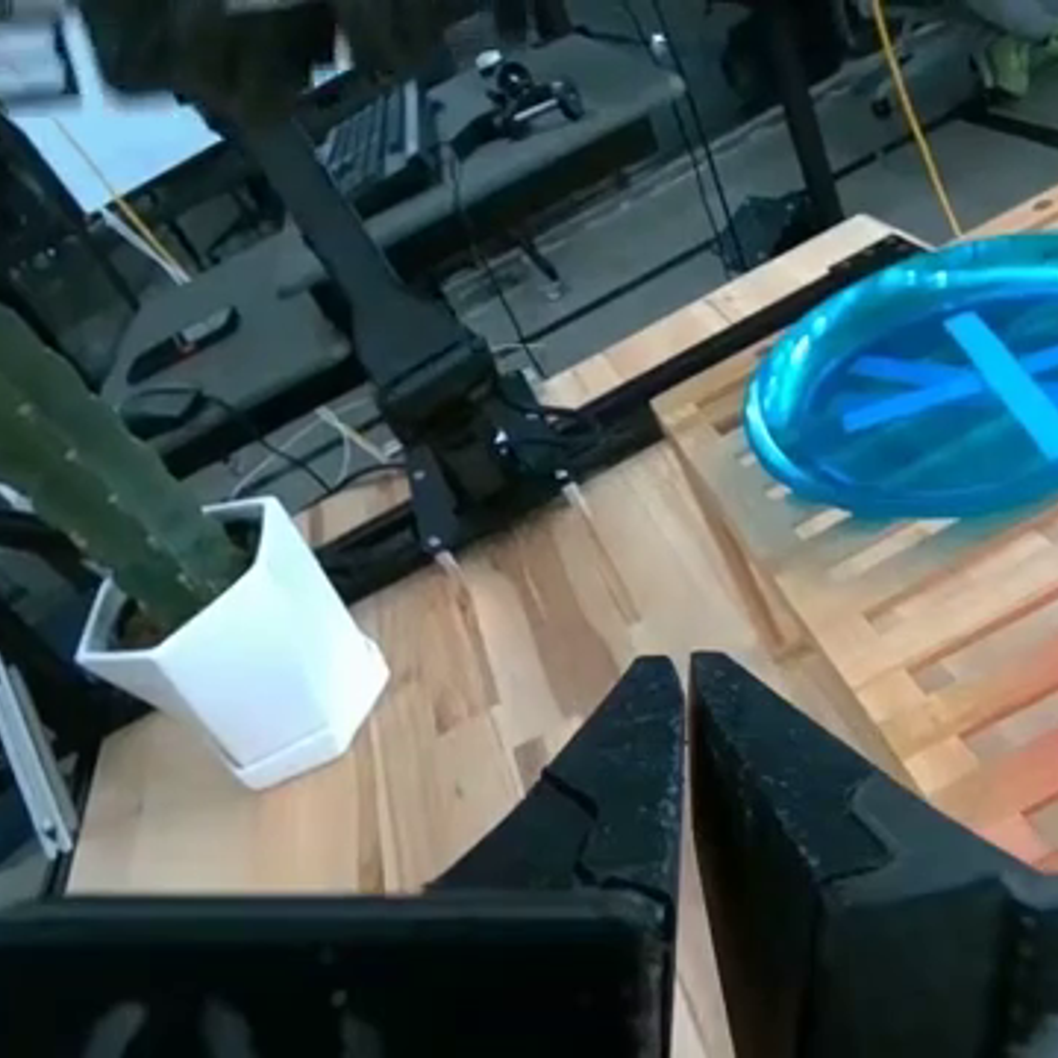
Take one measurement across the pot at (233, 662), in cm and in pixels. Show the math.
Real size ~ 12.3 cm
Edge pixels: (166, 709), (334, 586)
Size in the image = sqrt((334 - 166)**2 + (709 - 586)**2) = 208 px
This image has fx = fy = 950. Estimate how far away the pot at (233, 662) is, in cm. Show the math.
Distance = focal length * real size / size in the image = 950 * 12.3 / 208 = 56.2 cm
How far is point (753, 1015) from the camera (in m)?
0.074
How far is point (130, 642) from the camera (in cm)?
57.3
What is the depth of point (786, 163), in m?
3.313
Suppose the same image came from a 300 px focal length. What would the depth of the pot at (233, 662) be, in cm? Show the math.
Distance = focal length * real size / size in the image = 300 * 12.3 / 208 = 17.7 cm
